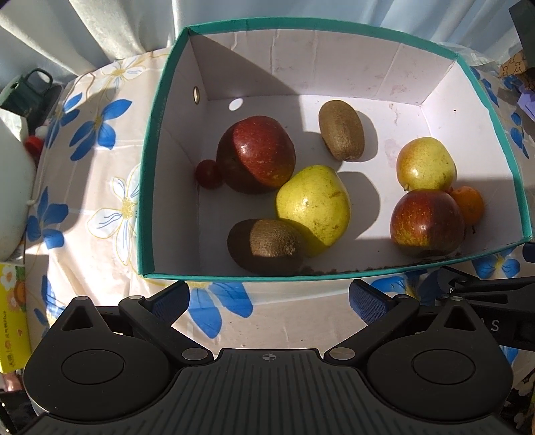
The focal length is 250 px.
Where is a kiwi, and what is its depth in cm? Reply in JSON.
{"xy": [264, 247], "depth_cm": 16.0}
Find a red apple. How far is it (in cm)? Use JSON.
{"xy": [255, 159], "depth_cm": 17.7}
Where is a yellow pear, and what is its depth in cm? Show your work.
Position in the image: (313, 201)
Opposite edges: (293, 176), (339, 238)
Size in the image = √((339 - 293)² + (238 - 176)²) = 77 px
Real size ≈ 5.8 cm
Depth = focal length × real size / size in the image = 250 × 5.8 / 77 = 18.8 cm
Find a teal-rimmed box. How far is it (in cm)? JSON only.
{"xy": [251, 61], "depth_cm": 21.0}
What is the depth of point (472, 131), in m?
0.183
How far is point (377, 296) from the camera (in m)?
0.103
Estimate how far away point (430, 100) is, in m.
0.243
